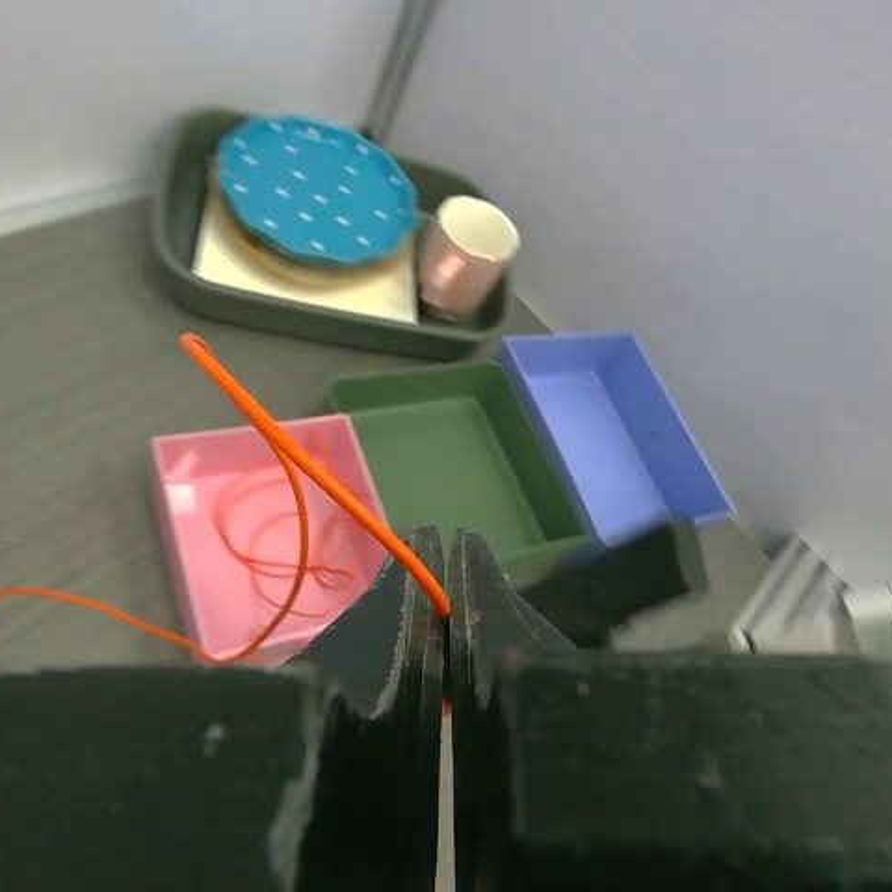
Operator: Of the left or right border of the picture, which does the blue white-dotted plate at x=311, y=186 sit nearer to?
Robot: left
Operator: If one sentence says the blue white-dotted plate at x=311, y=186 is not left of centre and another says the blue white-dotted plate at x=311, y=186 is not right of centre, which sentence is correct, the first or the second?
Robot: the second
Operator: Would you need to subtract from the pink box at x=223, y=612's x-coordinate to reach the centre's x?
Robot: no
